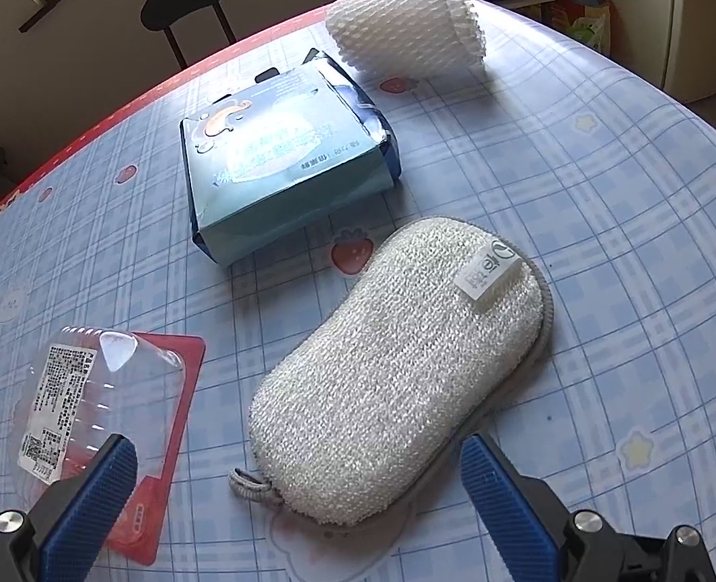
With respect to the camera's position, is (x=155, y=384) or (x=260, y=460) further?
(x=155, y=384)

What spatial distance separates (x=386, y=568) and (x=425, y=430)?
6.4 centimetres

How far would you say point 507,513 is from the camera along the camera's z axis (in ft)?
0.272

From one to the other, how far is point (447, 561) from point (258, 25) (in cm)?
137.9

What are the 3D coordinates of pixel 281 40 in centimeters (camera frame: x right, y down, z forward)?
(-7.5, -28.4, 40.1)

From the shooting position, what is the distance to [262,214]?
8.69 inches

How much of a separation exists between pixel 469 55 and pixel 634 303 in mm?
202

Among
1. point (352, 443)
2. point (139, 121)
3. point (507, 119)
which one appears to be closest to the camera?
point (352, 443)

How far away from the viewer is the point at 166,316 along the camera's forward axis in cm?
24.8

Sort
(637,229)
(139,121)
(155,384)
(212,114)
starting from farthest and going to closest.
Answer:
(139,121) → (212,114) → (155,384) → (637,229)

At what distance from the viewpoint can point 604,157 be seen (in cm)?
20.6

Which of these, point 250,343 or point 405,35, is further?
point 405,35

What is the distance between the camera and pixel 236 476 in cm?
17.5

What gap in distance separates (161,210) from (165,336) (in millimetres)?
121

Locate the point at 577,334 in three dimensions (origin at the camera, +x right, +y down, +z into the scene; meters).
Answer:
(0.104, 0.018, 0.175)

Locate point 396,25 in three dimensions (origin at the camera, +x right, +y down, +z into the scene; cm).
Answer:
(3.5, -19.4, 25.8)

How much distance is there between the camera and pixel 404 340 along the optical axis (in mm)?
175

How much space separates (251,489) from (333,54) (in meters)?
0.365

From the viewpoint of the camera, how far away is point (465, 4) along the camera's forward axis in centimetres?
23.5

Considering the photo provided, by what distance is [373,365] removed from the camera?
17.4 cm

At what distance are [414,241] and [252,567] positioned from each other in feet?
0.572

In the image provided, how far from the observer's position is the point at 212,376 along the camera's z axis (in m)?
0.217

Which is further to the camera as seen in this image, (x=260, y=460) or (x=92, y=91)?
(x=92, y=91)
